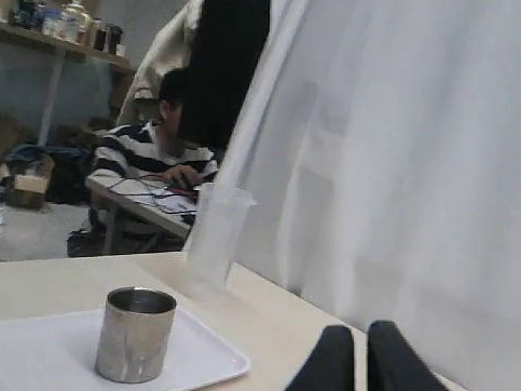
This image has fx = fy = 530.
the white tray seen at (x=49, y=386) to the cup seen at (x=139, y=313) straight line (centimeters): 10.8
the cup seen at (x=139, y=313) estimated length (centimeters): 10.4
